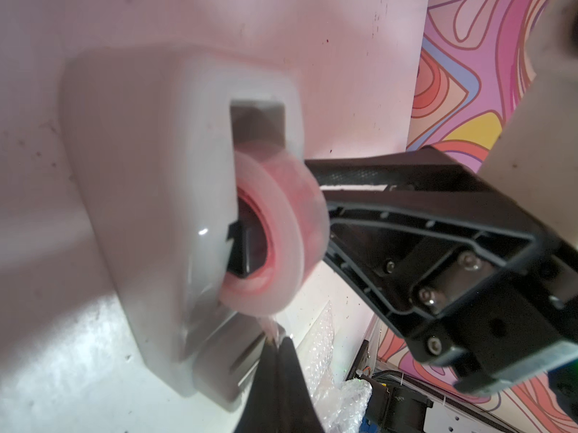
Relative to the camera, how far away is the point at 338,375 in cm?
41.6

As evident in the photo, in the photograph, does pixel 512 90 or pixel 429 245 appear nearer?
pixel 429 245

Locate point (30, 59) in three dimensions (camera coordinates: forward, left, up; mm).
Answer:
(55, 64, 36)

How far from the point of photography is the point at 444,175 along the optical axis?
0.117 m

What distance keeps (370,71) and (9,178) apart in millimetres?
297

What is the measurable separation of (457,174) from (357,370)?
19.69 inches

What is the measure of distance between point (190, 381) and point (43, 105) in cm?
9.6

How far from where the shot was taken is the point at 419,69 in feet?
1.748

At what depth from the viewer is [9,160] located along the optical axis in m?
0.056

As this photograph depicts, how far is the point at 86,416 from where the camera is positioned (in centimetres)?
8.5

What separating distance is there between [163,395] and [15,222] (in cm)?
9.6

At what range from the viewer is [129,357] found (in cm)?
9.4

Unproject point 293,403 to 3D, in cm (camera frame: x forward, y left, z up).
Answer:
(6.4, -0.1, -4.6)

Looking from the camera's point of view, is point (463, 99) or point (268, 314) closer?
point (268, 314)

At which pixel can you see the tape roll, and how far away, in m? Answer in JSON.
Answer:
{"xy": [283, 232], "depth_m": 0.064}

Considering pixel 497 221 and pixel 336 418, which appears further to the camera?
pixel 336 418

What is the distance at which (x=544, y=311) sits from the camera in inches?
3.48

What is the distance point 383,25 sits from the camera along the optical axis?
0.905ft
